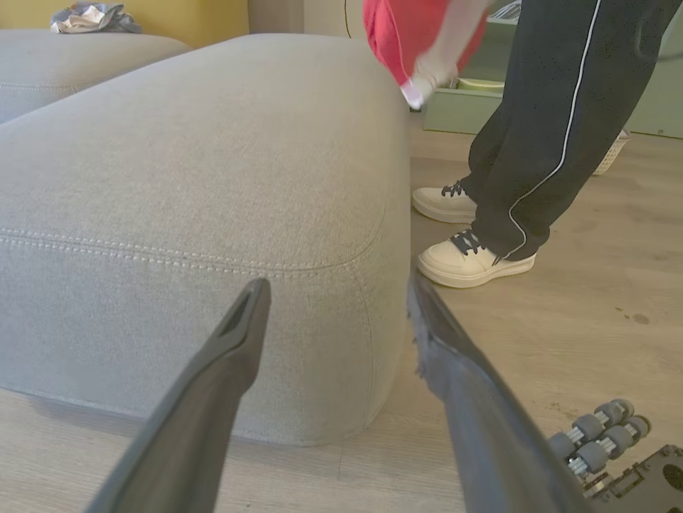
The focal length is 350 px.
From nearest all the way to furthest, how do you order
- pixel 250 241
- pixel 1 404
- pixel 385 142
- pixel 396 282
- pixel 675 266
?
1. pixel 250 241
2. pixel 396 282
3. pixel 385 142
4. pixel 1 404
5. pixel 675 266

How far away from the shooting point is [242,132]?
37.4cm

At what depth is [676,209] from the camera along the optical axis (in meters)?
1.077

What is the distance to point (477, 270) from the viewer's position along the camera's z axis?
744 mm

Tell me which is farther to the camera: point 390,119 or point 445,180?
point 445,180

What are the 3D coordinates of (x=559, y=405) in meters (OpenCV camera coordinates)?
(0.349, 0.240, 0.550)

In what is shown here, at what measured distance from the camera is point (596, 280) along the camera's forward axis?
0.794 m

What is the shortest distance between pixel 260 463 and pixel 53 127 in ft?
1.565

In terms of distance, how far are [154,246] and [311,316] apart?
13.3 cm

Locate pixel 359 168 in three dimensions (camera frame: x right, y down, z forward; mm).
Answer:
(18, -91, 357)

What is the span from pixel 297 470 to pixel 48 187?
42.5cm

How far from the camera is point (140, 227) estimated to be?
0.277 metres

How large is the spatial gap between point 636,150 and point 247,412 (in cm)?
189.5

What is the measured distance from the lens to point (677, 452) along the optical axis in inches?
12.67

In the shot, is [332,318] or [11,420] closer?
[332,318]

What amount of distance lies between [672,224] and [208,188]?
1.330 metres

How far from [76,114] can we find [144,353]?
307 millimetres

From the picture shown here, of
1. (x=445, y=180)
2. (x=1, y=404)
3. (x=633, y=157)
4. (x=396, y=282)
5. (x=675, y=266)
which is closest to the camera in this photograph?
(x=396, y=282)

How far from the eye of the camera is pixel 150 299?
0.275 metres

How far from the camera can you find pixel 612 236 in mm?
939

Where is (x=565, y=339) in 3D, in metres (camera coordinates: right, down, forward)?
(0.427, 0.159, 0.654)

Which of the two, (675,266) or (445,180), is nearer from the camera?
(675,266)

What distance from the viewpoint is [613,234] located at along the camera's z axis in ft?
3.101
